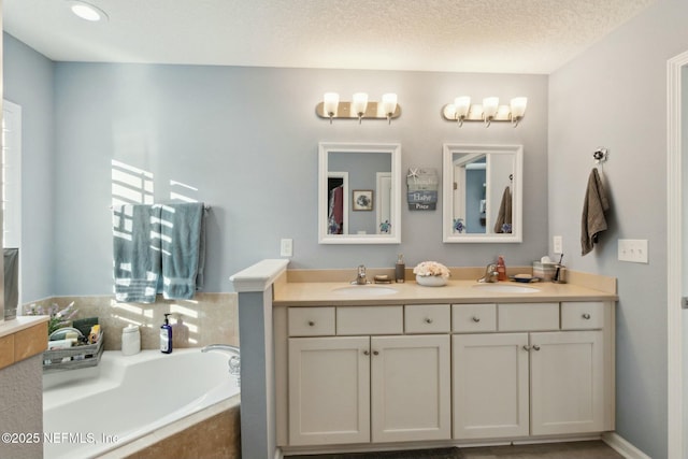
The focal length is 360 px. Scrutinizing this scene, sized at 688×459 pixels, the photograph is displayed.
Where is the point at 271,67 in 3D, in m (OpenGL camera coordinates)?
(-0.51, 1.14, -2.51)

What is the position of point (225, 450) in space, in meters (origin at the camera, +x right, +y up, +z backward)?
(-0.56, -1.04, -1.68)

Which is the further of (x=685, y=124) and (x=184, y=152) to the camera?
(x=184, y=152)

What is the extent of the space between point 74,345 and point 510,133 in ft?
10.6

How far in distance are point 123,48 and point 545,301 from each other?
3.01 metres

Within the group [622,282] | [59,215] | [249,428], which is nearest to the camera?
[249,428]

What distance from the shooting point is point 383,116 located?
2.52 m

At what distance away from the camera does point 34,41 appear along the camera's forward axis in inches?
86.0

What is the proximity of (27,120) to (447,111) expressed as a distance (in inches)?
108

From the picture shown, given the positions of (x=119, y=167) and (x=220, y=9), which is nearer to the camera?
(x=220, y=9)

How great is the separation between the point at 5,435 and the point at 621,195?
273cm

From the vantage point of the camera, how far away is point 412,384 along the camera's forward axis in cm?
196

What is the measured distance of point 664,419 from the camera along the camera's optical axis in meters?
1.78

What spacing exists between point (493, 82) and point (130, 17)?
2376 millimetres

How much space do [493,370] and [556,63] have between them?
2.10 m

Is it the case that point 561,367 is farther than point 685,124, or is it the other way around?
point 561,367

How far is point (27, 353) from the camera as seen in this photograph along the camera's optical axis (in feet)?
2.98

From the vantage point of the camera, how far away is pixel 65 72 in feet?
8.00

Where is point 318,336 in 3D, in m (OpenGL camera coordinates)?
(-0.14, -0.58, -1.93)

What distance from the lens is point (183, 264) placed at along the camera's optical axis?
2.41 meters

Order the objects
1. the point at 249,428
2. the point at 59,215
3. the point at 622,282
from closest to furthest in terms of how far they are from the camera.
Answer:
the point at 249,428
the point at 622,282
the point at 59,215

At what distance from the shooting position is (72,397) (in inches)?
79.9

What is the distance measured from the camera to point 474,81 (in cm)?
262
